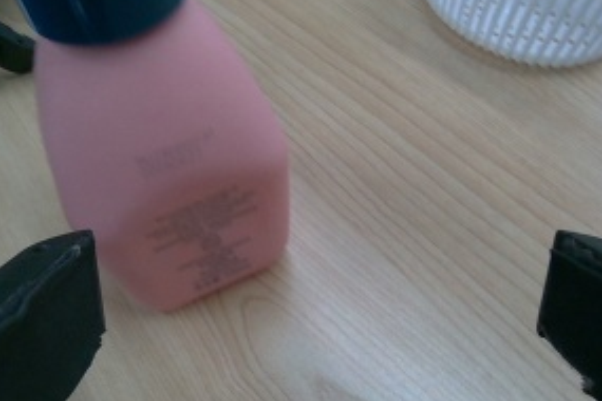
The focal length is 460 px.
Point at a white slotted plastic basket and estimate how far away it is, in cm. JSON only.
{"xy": [554, 15], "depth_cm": 22.2}
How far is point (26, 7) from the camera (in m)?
0.096
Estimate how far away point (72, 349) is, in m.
0.077
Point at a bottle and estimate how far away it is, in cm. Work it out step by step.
Pixel: (165, 142)
Edges: (47, 149), (259, 89)
Apparent span = √((259 − 47)² + (149 − 89)²) = 220 px
Actual span ≈ 5.8 cm
Depth = focal length × actual span / apparent span = 460 × 5.8 / 220 = 12.1 cm
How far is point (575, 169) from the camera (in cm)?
21.3
